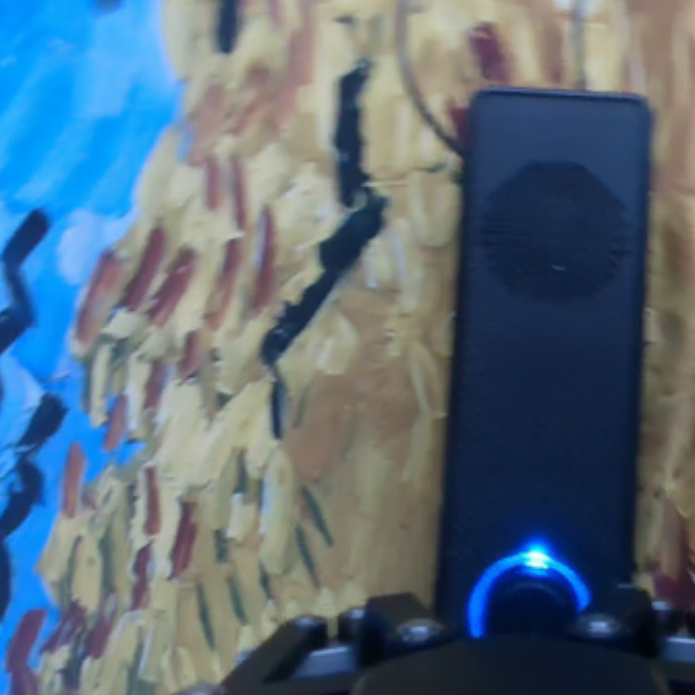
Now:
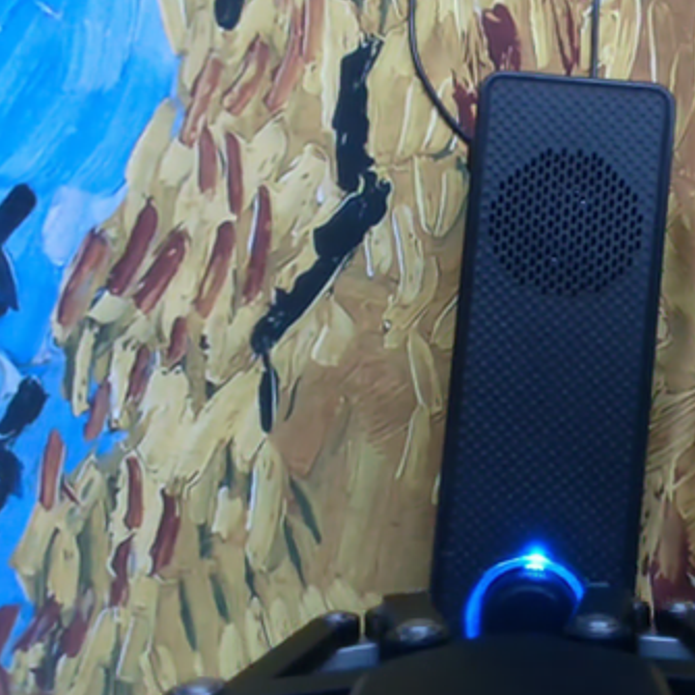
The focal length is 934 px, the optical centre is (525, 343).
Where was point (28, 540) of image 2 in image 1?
[52, 547]
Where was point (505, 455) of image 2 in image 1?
[501, 456]
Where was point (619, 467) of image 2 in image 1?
[611, 465]
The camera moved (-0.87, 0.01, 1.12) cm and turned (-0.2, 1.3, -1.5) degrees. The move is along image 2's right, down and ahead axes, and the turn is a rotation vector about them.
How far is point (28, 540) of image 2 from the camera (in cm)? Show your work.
In image 1: (52, 547)
Lens distortion: small
Without the rotation = (52, 547) rotated by (0.2, -1.3, 1.5) degrees = (20, 533)
Disparity in x = 20 - 28 = -8 px, too small to triangulate
Depth ≈ 30.5 cm
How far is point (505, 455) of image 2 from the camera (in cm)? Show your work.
In image 1: (501, 456)
Lens distortion: small
Without the rotation = (501, 456) rotated by (0.2, -1.3, 1.5) degrees = (477, 452)
Disparity in x = 477 - 505 = -28 px
Pixels from centre = 477 - 525 = -48 px
Depth = (focal length × move right - pixels from centre × move ahead) / disparity = (934 × (-0.87) - (-48) × 1.12) / (-28) = (-812.58 - (-53.76)) / (-28) = -758.82 / (-28) = 27.1 cm
